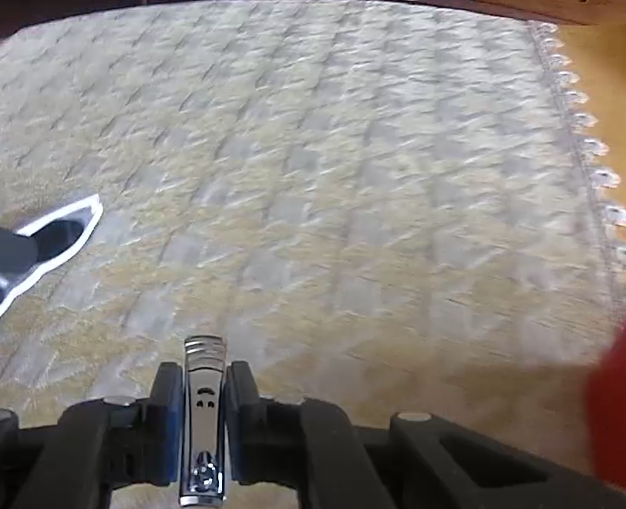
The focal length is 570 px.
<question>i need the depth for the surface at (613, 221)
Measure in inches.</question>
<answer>Estimated at 12.0 inches.</answer>
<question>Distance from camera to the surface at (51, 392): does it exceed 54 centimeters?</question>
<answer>no</answer>
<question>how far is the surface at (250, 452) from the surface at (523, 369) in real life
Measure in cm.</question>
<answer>They're about 17.2 centimeters apart.</answer>
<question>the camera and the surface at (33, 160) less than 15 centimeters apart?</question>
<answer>no</answer>
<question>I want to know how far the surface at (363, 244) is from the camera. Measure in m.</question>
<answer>The camera is 0.288 meters from the surface at (363, 244).</answer>
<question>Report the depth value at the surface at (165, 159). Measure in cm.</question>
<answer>Estimated at 33.9 centimeters.</answer>
